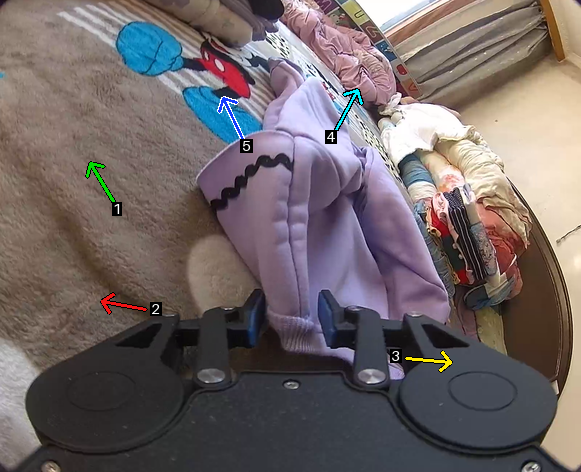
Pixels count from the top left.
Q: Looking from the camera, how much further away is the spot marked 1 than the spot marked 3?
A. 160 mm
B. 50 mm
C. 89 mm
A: B
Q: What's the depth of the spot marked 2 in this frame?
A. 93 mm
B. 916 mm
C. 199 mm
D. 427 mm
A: A
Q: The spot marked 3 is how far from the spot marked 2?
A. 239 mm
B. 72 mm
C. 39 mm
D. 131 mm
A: D
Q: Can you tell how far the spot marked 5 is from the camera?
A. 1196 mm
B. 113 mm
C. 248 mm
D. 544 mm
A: C
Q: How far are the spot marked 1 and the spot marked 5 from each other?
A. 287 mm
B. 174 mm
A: B
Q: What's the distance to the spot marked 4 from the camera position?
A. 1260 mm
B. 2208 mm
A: A
